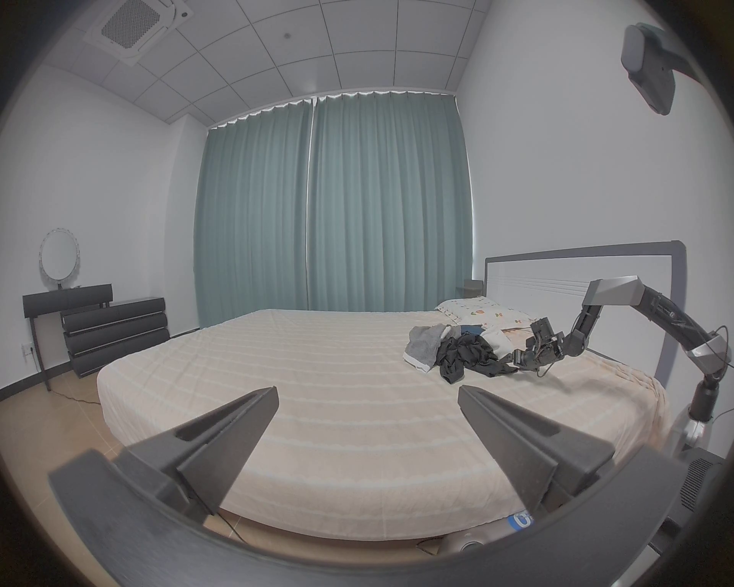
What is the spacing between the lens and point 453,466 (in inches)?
10.41

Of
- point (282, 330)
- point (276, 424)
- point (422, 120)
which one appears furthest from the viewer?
point (422, 120)

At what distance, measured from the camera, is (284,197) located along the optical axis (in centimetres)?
192.6

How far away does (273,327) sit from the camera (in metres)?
1.154

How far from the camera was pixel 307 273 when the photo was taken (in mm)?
2001

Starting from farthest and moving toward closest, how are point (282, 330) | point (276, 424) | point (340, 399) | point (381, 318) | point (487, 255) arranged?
point (487, 255) > point (381, 318) > point (282, 330) > point (340, 399) > point (276, 424)

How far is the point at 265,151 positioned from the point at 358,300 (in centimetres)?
208.1

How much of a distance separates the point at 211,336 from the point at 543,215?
6.464ft

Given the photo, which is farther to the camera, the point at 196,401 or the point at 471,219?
the point at 471,219

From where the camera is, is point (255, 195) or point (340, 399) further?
point (255, 195)

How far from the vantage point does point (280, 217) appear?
195.5 cm

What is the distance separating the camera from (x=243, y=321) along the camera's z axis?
1.274 m

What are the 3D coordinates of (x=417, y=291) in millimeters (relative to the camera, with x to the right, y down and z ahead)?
(513, -19, 1963)

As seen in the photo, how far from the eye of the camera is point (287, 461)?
283 mm

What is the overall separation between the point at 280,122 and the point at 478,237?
2.620 meters

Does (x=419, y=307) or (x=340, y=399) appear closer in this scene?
(x=340, y=399)

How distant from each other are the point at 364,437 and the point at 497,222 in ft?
5.518

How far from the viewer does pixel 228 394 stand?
1.501 ft

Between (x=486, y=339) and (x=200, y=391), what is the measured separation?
1.012m

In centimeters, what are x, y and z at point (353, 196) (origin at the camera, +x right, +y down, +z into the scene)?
(-12.6, -98.1, 188.5)

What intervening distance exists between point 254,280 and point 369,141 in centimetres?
197.5

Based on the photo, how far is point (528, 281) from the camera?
3.293 ft

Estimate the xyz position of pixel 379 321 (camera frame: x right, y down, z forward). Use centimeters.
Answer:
(9.3, 19.2, 135.1)
